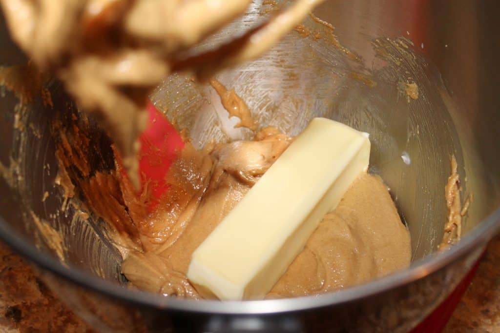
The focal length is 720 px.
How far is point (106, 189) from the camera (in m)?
0.344
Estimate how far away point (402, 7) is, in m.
0.335
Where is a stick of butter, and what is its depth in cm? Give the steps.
Location: (279, 213)
Edge pixels: (204, 296), (354, 129)
Size in the image = sqrt((354 - 204)^2 + (296 - 129)^2) = 224 px
Actual size: about 10.2 cm
Distance = focal length * actual size / size in the image = 720 * 10.2 / 224 = 32.8 cm
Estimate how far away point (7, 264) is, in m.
0.333
